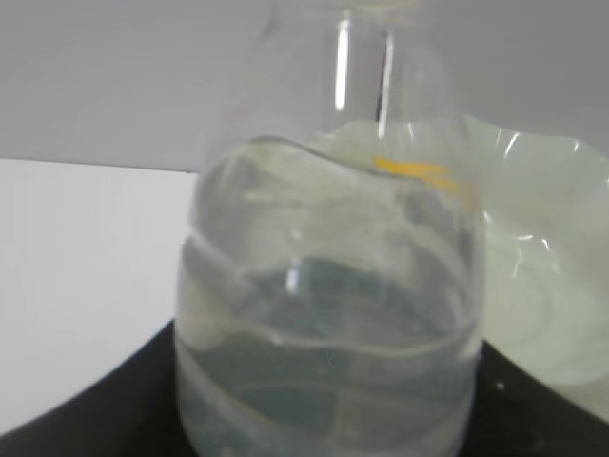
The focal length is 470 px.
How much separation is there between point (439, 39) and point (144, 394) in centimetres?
27.2

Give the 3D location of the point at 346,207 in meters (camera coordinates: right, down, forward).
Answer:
(0.027, -0.003, 0.303)

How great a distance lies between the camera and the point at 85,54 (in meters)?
0.290

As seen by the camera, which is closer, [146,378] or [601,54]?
[146,378]

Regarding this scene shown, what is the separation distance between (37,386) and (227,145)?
0.606ft

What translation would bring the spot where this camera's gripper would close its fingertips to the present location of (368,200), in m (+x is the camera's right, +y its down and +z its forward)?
(0.040, -0.039, 0.189)

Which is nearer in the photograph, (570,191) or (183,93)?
(570,191)

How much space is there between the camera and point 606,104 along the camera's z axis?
0.999 ft

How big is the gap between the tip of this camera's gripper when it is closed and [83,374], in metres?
0.120

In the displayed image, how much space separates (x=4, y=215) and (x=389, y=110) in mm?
255

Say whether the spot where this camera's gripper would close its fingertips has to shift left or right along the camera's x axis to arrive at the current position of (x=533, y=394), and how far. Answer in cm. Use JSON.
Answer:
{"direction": "right", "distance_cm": 3.5}

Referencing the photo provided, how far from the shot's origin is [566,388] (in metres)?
0.191

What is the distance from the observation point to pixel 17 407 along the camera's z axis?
0.176 meters

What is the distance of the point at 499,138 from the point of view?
1.014 ft

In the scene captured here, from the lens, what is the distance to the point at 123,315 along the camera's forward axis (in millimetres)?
219

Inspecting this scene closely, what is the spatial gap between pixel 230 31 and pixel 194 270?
0.140m

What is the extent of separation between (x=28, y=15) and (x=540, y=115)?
0.326 metres

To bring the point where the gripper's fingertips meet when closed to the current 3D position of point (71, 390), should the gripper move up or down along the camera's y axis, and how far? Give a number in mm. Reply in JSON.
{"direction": "down", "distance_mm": 38}

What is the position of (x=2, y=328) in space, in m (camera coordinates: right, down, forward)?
(-0.134, 0.052, 0.209)

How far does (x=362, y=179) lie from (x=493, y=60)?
109 mm

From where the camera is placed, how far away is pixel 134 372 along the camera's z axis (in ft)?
0.275

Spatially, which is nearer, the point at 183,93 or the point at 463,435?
the point at 463,435

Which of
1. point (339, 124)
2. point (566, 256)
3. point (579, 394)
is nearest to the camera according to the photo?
point (579, 394)

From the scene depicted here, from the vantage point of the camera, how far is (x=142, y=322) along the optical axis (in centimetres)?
21.6

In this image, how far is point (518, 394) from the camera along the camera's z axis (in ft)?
0.253

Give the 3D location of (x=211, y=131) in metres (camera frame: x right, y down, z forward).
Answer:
(-0.064, -0.054, 0.320)

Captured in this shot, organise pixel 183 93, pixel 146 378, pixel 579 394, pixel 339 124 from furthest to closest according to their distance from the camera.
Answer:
pixel 339 124 > pixel 183 93 > pixel 579 394 > pixel 146 378
